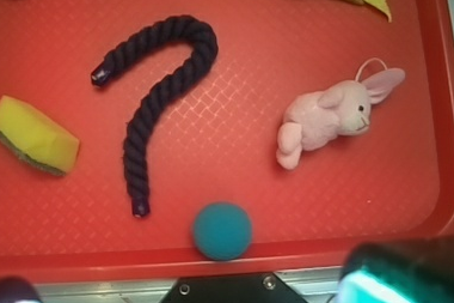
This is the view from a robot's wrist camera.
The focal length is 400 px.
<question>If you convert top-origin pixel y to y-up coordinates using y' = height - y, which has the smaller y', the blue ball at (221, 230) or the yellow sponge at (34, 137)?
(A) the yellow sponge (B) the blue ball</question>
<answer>(B) the blue ball</answer>
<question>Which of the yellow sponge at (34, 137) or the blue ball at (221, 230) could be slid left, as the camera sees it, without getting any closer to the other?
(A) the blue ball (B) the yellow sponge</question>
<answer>(B) the yellow sponge</answer>
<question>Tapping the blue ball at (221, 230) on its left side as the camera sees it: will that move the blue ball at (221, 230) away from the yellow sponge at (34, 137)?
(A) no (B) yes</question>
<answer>(B) yes</answer>
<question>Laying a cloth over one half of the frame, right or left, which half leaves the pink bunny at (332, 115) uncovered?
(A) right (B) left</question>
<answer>(B) left</answer>
